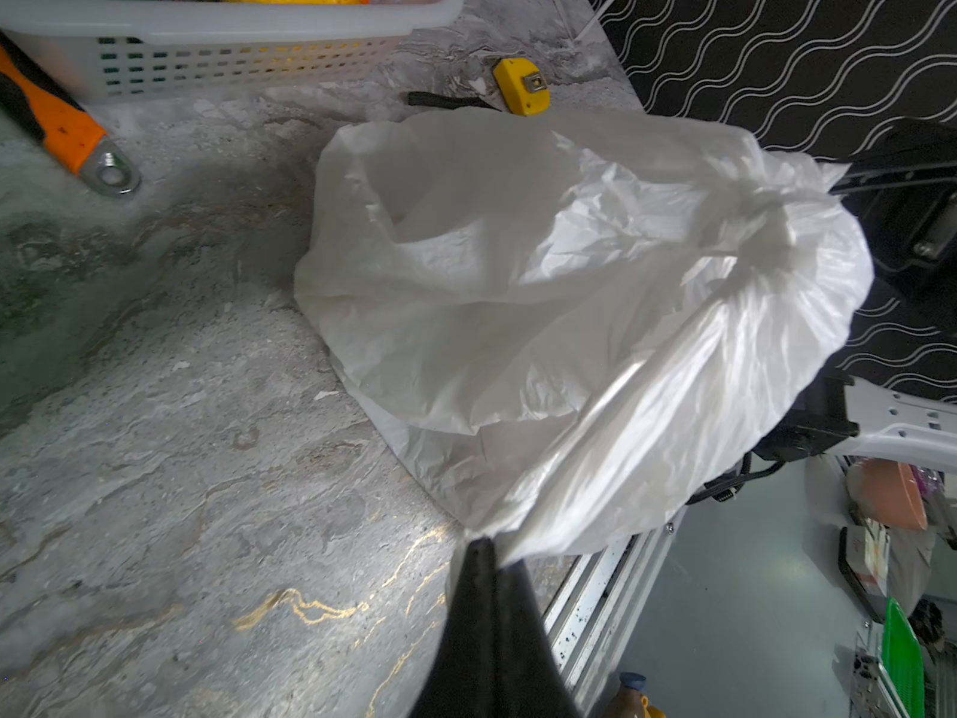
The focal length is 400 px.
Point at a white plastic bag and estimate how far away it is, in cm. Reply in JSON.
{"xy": [602, 260], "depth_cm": 14.9}
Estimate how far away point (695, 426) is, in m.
0.11
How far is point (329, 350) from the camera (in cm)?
28.1
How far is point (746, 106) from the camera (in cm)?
56.0
